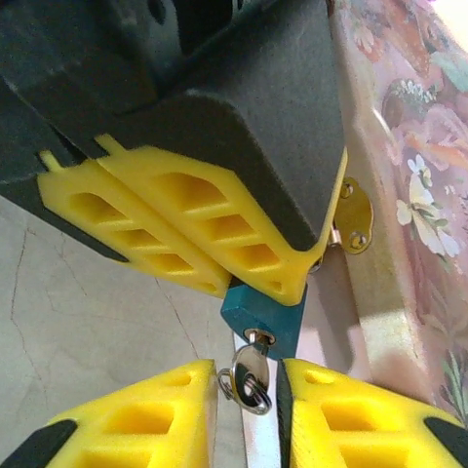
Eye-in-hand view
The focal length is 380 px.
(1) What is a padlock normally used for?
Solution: Securing something shut
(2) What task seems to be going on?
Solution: Unlocking or locking a padlock
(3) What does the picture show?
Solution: Yellow gripper fingers near a teal padlock with keys hanging from it, beside a box with a floral pattern.
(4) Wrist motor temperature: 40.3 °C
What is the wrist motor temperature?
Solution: 40.3 °C
